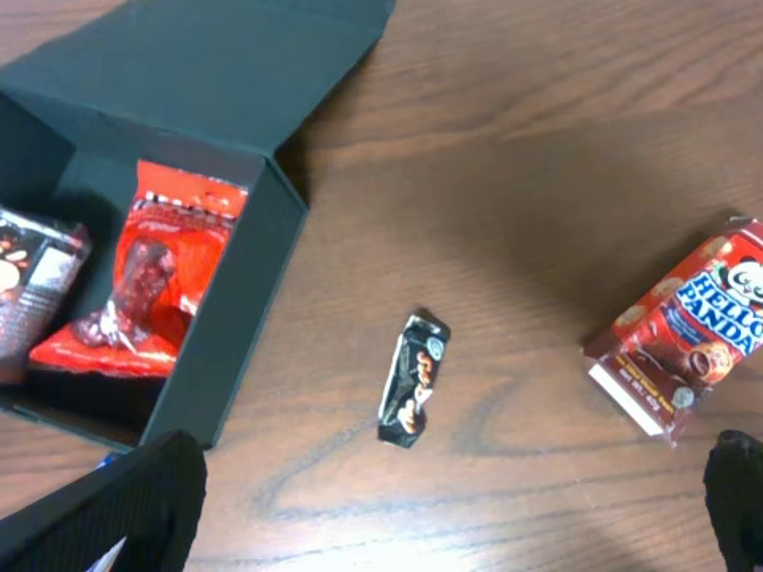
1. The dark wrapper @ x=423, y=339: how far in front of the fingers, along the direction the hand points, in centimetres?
22.0 centimetres
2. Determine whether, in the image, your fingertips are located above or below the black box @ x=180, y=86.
below
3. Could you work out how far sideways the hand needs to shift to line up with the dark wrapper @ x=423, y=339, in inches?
0.8 inches left
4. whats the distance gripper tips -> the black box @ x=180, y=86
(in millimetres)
335 millimetres
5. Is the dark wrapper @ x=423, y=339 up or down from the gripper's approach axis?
down
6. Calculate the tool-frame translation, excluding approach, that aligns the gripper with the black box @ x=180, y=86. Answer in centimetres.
17.8 centimetres left, 5.0 centimetres up
